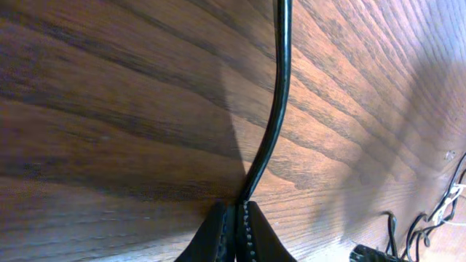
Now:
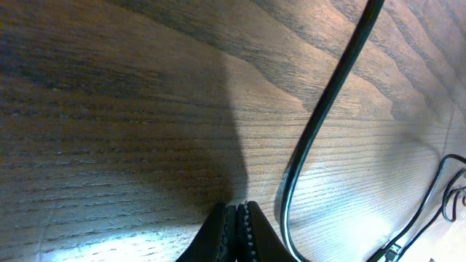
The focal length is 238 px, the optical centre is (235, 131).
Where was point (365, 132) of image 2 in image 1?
[339, 197]
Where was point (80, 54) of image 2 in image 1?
[164, 179]
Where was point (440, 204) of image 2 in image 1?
[404, 247]
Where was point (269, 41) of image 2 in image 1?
[275, 150]
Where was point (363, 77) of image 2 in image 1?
[337, 159]
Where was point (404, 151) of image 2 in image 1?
[370, 206]
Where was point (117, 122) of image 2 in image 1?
[176, 217]
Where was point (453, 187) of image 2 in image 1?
[415, 229]
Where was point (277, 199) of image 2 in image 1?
hidden
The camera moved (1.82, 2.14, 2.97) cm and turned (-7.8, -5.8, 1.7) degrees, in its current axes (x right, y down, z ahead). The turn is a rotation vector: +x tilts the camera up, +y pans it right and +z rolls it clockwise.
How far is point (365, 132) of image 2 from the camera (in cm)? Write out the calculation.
In image 1: (339, 197)
Lens distortion: small
Without the rotation = (339, 197) rotated by (7.8, 5.8, -1.7) degrees = (367, 162)
Disparity in y = 162 - 132 = 30 px
Pixels from centre = 162 - 131 = 31 px
Depth = (focal length × move down - pixels from centre × move ahead) / disparity = (238 × 2.14 - 31 × 2.97) / 30 = (509.32 - 92.07) / 30 = 417.25 / 30 = 13.9 cm
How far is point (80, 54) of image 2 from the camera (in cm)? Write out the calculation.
In image 1: (164, 179)
Lens distortion: small
Without the rotation = (164, 179) rotated by (7.8, 5.8, -1.7) degrees = (192, 147)
Disparity in x = 192 - 80 = 112 px
Pixels from centre = 192 - 235 = -43 px
Depth = (focal length × move right - pixels from centre × move ahead) / disparity = (238 × 1.82 - (-43) × 2.97) / 112 = (433.16 - (-127.71)) / 112 = 560.87 / 112 = 5.0 cm
